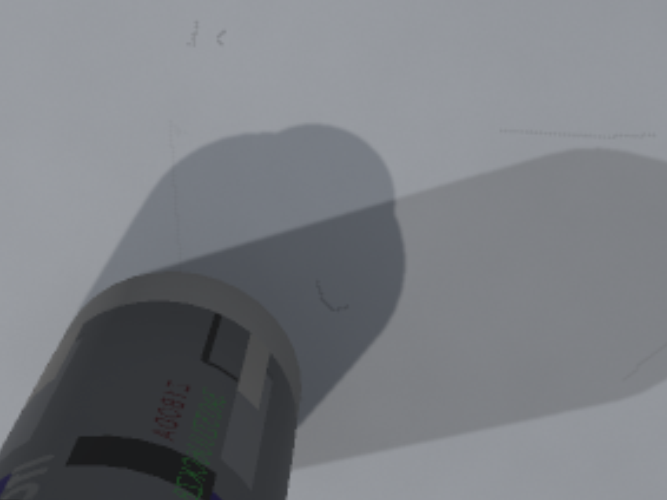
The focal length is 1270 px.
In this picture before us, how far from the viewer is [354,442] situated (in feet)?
0.933

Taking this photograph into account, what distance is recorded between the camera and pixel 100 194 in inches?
10.43

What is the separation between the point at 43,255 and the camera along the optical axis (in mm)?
271

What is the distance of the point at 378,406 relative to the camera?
11.06 inches

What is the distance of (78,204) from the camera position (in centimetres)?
26.6
